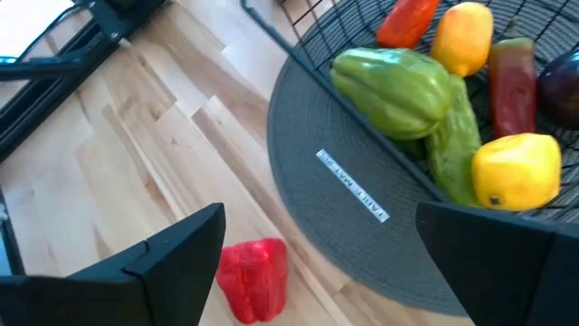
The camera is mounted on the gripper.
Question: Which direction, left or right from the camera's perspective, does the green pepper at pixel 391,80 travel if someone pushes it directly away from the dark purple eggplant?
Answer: left

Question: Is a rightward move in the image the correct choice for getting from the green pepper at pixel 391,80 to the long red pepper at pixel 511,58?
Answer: yes

